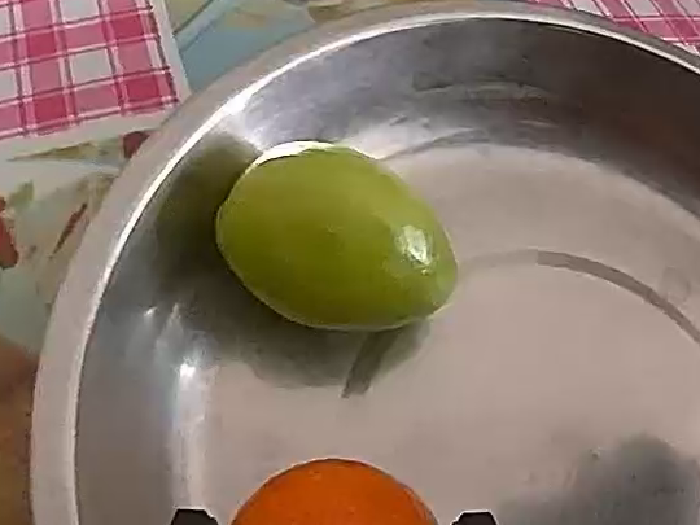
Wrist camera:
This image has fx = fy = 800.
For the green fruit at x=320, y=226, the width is 5.1 cm.
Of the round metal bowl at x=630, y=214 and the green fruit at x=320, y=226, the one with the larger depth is the round metal bowl.
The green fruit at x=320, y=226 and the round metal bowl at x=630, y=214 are 10.4 cm apart.
